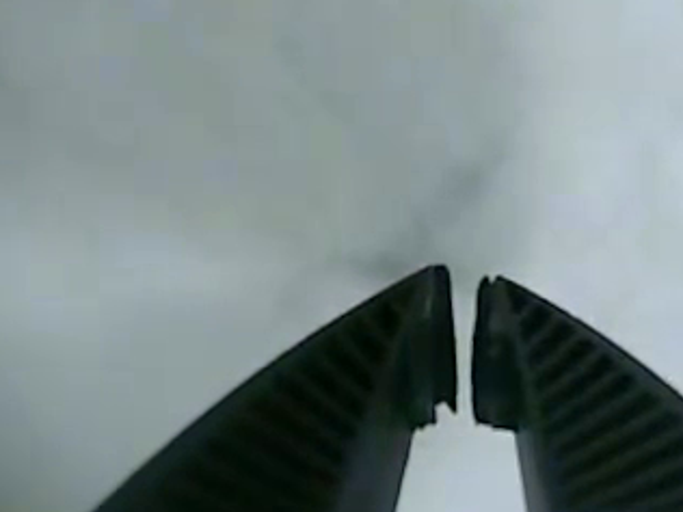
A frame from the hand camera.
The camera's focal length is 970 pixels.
Input: Estimate depth: the surface at x=362, y=398. (Unit: cm) Just the number.
Output: 10.5
Input: Estimate depth: the surface at x=262, y=439. (Unit: cm) Just the number.
Output: 10.1
Input: Estimate depth: the surface at x=273, y=346. (Unit: cm) Just the number.
Output: 13.4
Input: Estimate depth: the surface at x=50, y=383. (Unit: cm) Just the number.
Output: 14.2
Input: Estimate depth: the surface at x=461, y=266. (Unit: cm) Just the number.
Output: 12.5
Input: Estimate depth: the surface at x=316, y=435. (Unit: cm) Just the number.
Output: 10.1
Input: For this image, determine the depth of the surface at x=606, y=65. (Unit: cm) Just the number.
Output: 11.1
